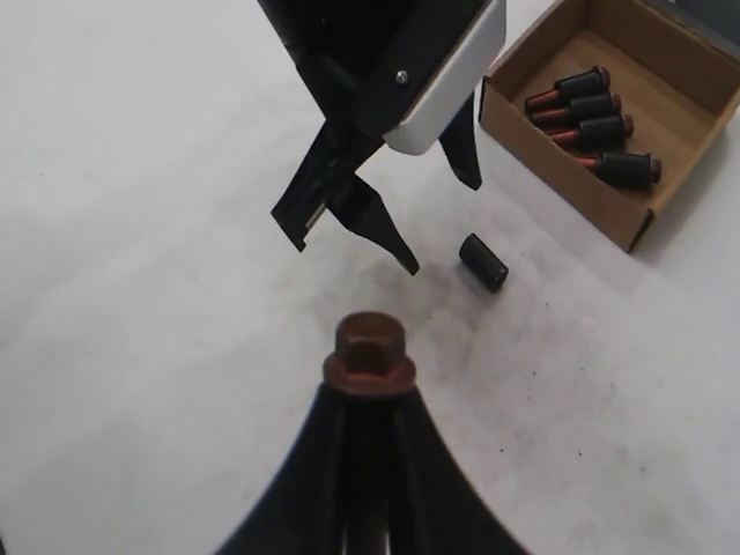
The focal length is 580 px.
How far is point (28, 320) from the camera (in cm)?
38.8
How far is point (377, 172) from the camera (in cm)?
44.2
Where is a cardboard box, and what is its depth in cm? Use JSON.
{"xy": [555, 172], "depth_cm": 41.6}
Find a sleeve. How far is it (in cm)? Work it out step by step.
Pixel: (483, 260)
Endpoints: (464, 242), (503, 284)
Size in the image = √((503 − 464)² + (284 − 242)²) = 57 px
Physical size ≈ 3.7 cm
Depth = focal length × physical size / size in the image = 580 × 3.7 / 57 = 37.6 cm
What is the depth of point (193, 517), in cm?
32.0
